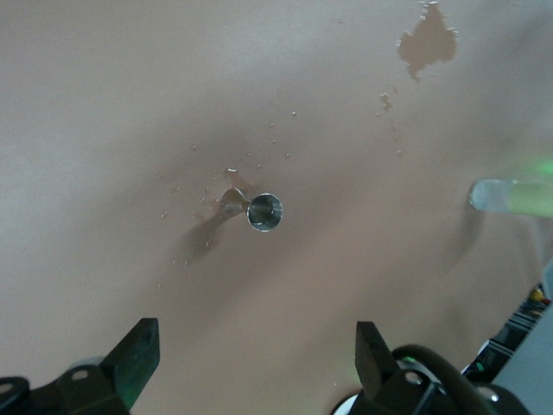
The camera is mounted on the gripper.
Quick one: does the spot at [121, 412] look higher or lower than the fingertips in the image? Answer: lower
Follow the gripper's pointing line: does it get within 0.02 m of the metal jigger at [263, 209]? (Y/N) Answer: N
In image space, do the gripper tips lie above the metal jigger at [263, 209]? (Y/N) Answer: N
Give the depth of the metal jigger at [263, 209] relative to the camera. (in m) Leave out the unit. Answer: 0.419
